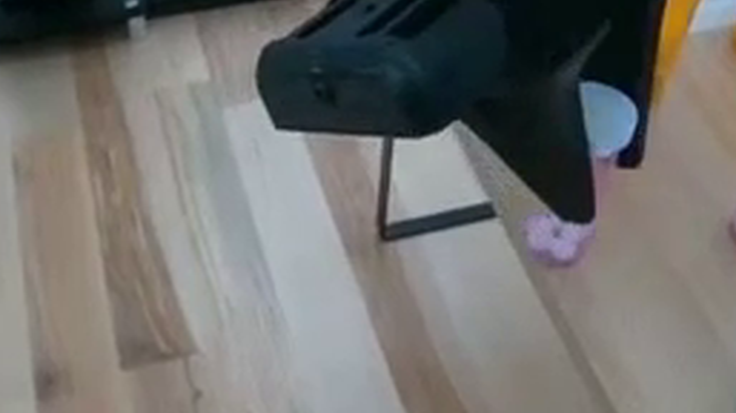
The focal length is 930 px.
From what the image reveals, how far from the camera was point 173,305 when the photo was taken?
0.491 meters

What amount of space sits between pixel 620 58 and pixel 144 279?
0.300m

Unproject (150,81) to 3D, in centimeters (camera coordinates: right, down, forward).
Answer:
(-14.3, -8.0, 61.9)

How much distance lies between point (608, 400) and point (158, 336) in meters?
0.263

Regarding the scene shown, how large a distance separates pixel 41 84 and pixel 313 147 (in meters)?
0.188

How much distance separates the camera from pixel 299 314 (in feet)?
1.606

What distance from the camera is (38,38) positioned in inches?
24.66

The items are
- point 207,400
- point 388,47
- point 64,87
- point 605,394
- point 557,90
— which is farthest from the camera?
point 64,87

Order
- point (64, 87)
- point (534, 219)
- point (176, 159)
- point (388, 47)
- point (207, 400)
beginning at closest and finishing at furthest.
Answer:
point (388, 47), point (534, 219), point (207, 400), point (176, 159), point (64, 87)

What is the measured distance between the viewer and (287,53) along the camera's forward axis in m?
0.225

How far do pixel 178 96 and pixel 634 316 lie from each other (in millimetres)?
379

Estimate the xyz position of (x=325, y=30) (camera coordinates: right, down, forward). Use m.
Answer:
(-0.010, -0.041, 0.227)

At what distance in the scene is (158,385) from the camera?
45.6cm

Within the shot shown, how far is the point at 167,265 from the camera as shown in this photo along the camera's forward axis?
510mm

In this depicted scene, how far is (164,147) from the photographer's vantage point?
0.576 meters

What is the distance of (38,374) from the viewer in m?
0.457

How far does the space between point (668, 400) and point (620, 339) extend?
0.085ft

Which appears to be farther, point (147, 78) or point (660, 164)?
point (147, 78)

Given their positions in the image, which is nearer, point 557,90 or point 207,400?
point 557,90

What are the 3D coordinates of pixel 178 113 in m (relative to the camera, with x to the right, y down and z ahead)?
(-0.120, -0.058, 0.598)

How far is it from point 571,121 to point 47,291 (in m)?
0.333

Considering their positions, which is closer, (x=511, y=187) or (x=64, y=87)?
(x=511, y=187)

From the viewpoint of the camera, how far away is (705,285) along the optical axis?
32.3cm
